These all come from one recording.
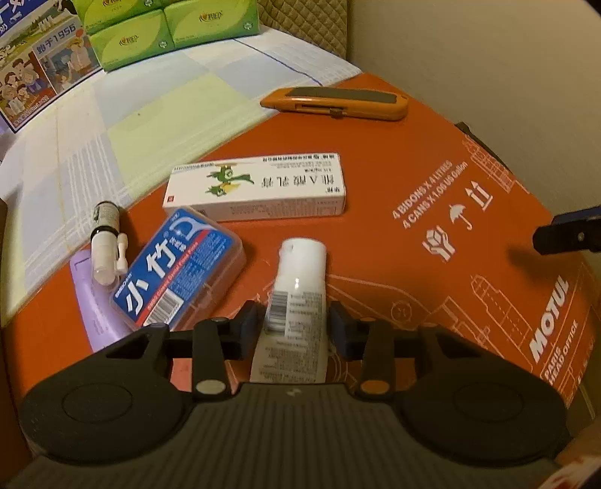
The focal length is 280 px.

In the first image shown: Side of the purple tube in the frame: left.
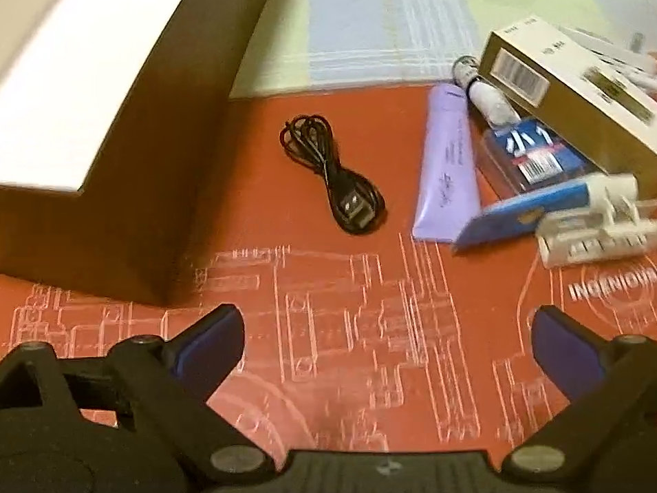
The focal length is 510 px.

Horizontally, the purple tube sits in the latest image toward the right.
